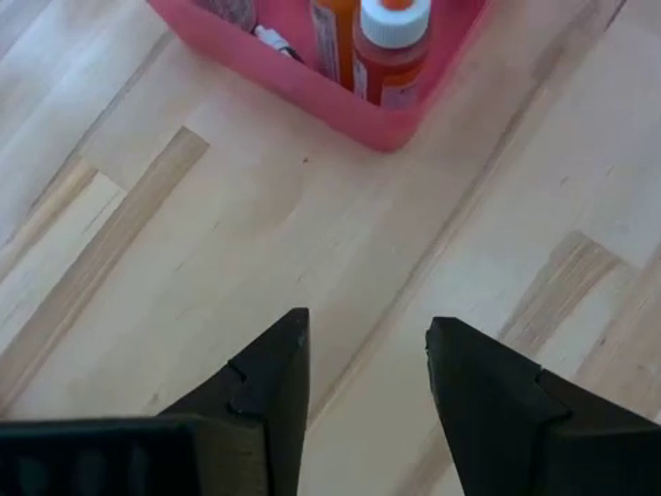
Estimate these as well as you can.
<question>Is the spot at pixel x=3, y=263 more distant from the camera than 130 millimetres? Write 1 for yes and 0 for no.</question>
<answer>1</answer>
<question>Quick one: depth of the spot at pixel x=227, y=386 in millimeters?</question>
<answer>66 millimetres</answer>
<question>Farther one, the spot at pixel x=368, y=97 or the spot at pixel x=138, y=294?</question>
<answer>The spot at pixel x=138, y=294</answer>
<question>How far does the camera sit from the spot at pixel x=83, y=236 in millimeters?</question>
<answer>263 millimetres</answer>
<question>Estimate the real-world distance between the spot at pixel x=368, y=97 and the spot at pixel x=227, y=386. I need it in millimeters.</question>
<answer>177 millimetres</answer>
